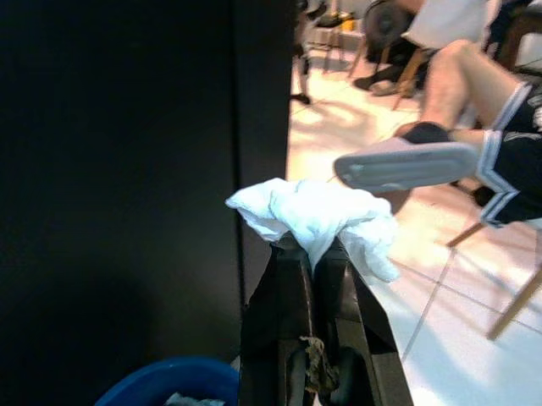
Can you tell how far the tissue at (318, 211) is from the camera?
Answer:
9 centimetres
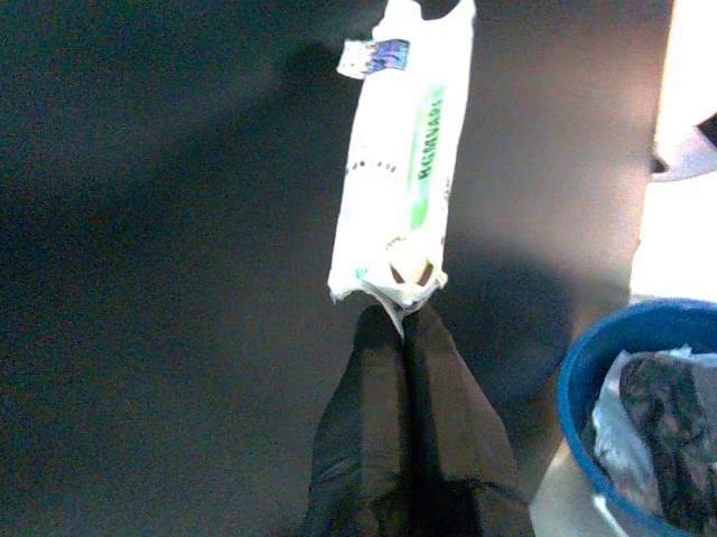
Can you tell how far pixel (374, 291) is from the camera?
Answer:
9 centimetres
